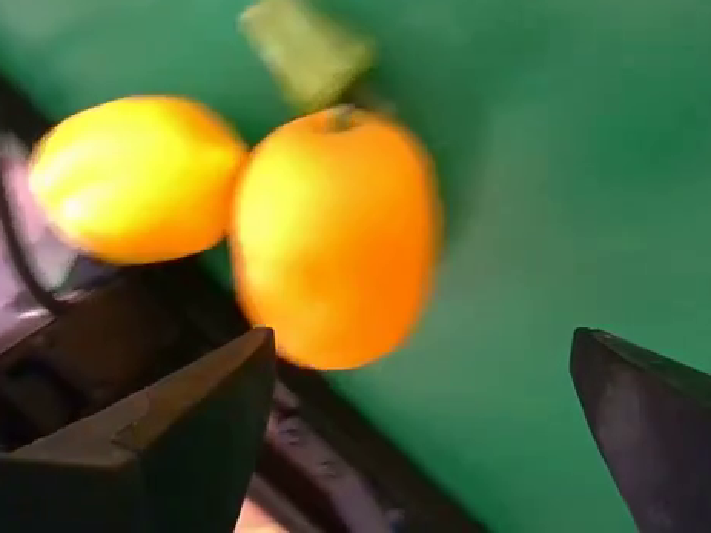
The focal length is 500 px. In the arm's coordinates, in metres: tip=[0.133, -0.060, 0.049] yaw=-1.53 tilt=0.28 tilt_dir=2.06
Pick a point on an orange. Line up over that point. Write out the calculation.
Orange: at (337, 217)
Going straight down, the gripper lands at: (459, 238)
Offset right in the picture ~ -0.026 m
Offset up in the picture ~ 0.020 m
Picture right, in the arm's axes = (cos(yaw), sin(yaw)) = (cos(-1.53), sin(-1.53)) = (0.041, -0.999)
Picture up, in the arm's axes = (-sin(yaw), cos(yaw)) = (0.999, 0.041)
Move = offset right * picture right + offset up * picture up = -0.026 * (0.041, -0.999) + 0.020 * (0.999, 0.041) = (0.019, 0.027) m
Goal = tip + move = (0.133, -0.060) + (0.019, 0.027) = (0.152, -0.033) m
Distance to move = sqrt(0.019**2 + 0.027**2) = 0.033 m
Lined up to begin with (within 0.02 m)? 0.033 >= 0.02, so no
